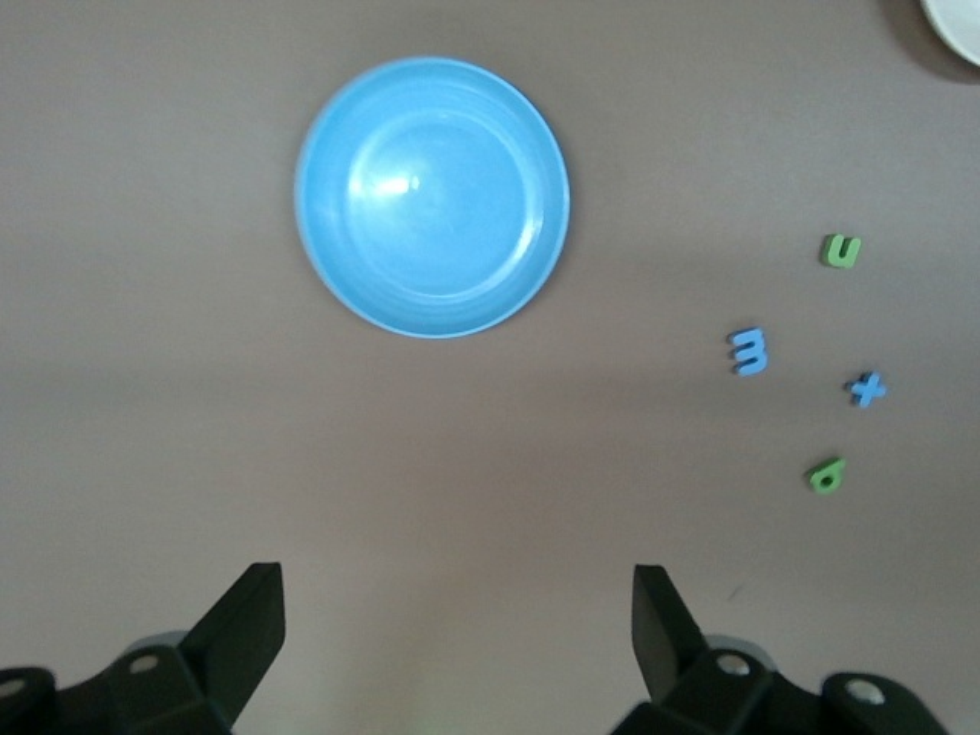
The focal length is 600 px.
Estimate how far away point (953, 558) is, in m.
0.551
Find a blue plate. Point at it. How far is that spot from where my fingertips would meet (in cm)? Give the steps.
Where the fingertips would meet: at (457, 598), depth ≈ 16.4 cm
Blue plate: at (434, 176), depth ≈ 44.9 cm
Forward = object depth - fingertip depth = 44.9 - 16.4 = 28.5 cm
Right of the fingertips ≈ -3.6 cm
Down from the fingertips ≈ -21.2 cm
Straight-line distance = √(forward² + right² + down²) = √(28.5² + (-3.6)² + (-21.2)²) = 35.7 cm
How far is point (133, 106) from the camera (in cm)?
43.7
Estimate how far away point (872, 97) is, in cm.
44.3
